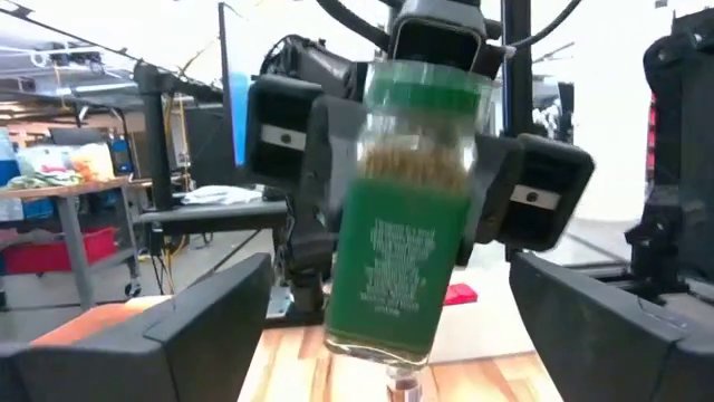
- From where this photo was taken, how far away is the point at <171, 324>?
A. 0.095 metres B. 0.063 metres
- B
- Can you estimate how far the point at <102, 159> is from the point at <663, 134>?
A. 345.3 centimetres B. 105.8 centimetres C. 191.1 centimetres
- A
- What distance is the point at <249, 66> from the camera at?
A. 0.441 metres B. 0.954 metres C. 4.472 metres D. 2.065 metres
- B
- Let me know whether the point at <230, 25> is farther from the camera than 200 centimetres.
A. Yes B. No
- B
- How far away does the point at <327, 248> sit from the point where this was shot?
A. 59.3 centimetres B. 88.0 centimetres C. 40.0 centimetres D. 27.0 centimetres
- A
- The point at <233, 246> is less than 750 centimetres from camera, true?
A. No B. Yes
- B
